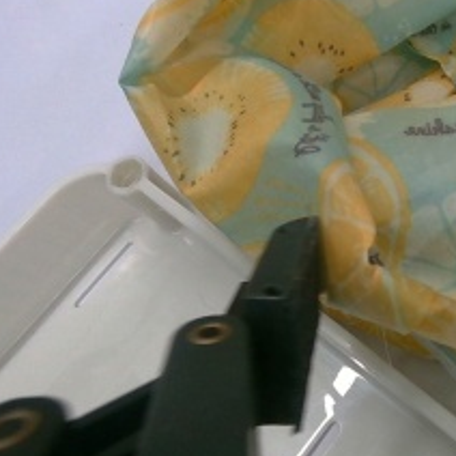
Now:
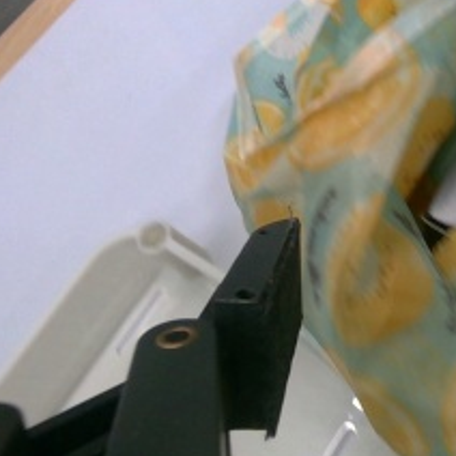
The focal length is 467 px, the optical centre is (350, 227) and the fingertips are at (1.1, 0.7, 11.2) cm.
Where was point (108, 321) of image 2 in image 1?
[67, 271]
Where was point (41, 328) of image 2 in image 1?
out of view
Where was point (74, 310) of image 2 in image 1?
[27, 252]
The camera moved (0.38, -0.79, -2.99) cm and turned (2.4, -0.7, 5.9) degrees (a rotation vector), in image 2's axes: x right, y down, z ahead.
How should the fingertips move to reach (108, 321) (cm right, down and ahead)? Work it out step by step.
Match in image 1: (67, 271)
Lens distortion: small
With the camera's turn undone = (67, 271) rotated by (-2.4, 0.7, -5.9) degrees = (80, 319)
Disparity in x = 80 − 108 = -28 px
Pixels from centre = 80 − 350 = -270 px
Depth = (focal length × move right − pixels from centre × move ahead) ÷ disparity = (467 × 0.38 − (-270) × (-2.99)) ÷ (-28) = (177.46 − 807.3) ÷ (-28) = -629.84 ÷ (-28) = 22.5 cm
Right of the camera ≈ -11.8 cm
Down from the camera ≈ 4.6 cm
From the fingertips = (right, down, depth) − fingertips = (-11.8, 4.6, 22.5) − (1.1, 0.7, 11.2) = (-12.9, 3.9, 11.3) cm
Between the fingers? no
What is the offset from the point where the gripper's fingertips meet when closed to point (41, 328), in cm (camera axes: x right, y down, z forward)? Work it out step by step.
Match in image 1: out of view, so can't triangulate
Estimated depth ≈ 20.2 cm
Right of the camera = (x − centre x) × depth ÷ focal length = (41 − 350) × 20.2 ÷ 467 = -13.4 cm
Down from the camera = (y − centre y) × depth ÷ focal length = (328 − 227) × 20.2 ÷ 467 = 4.4 cm
From the fingertips = (right, down, depth) − fingertips = (-13.4, 4.4, 20.2) − (1.1, 0.7, 11.2) = (-14.5, 3.7, 9.0) cm
Between the fingers? no
